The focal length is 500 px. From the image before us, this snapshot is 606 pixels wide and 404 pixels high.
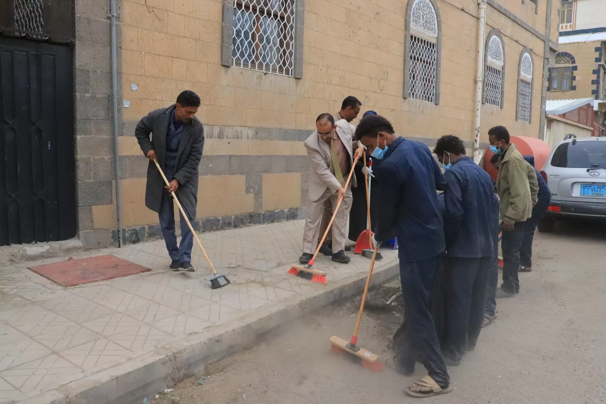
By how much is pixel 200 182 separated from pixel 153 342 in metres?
3.69

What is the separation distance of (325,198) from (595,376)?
3058mm

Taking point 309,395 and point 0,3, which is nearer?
point 309,395

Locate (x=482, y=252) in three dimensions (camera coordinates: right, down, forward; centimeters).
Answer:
(123, 34, 343)

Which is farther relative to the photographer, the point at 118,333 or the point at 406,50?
the point at 406,50

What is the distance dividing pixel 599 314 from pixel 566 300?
431 mm

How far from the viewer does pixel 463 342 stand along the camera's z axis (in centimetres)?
349

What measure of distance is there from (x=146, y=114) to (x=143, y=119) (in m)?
1.26

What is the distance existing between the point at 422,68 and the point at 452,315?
9131 millimetres

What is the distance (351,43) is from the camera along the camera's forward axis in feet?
30.1

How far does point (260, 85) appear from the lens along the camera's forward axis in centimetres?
752

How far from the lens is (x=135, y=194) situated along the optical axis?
6.12 metres

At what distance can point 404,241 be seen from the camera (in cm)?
317

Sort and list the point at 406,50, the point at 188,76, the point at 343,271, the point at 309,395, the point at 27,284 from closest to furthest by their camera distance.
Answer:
the point at 309,395
the point at 27,284
the point at 343,271
the point at 188,76
the point at 406,50

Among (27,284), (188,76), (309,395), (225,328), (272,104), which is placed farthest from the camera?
(272,104)

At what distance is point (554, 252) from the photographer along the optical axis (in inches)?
287

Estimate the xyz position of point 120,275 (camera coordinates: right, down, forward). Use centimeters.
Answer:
(-177, 71, 488)

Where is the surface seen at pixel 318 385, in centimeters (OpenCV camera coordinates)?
(10, 119, 324)

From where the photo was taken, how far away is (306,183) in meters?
8.56

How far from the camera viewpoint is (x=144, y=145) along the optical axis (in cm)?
496

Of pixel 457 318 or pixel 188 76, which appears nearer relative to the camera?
pixel 457 318

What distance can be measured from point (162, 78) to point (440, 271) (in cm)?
440

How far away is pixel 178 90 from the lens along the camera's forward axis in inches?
254
